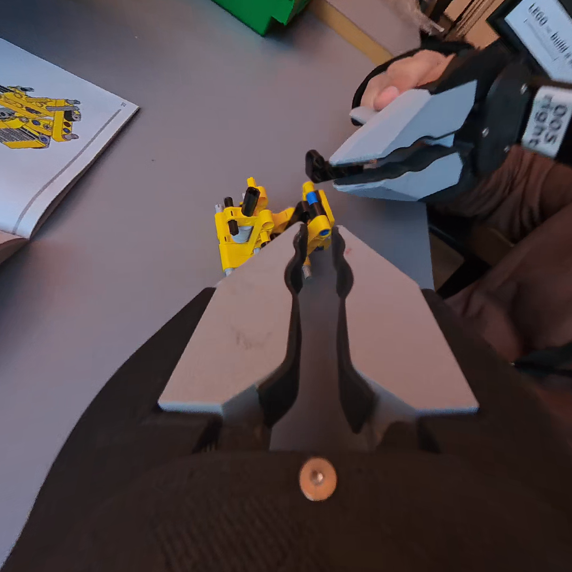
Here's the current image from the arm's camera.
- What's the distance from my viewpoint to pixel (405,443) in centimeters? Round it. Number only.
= 6
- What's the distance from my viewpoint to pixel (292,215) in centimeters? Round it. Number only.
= 17
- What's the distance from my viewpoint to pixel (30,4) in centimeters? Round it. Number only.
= 22
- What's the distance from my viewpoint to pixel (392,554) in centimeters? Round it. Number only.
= 4
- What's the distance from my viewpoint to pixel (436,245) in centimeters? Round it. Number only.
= 55
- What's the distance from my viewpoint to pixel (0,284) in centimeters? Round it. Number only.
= 14
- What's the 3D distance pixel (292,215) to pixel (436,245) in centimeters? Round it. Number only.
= 47
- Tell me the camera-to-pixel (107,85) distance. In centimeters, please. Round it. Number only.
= 21
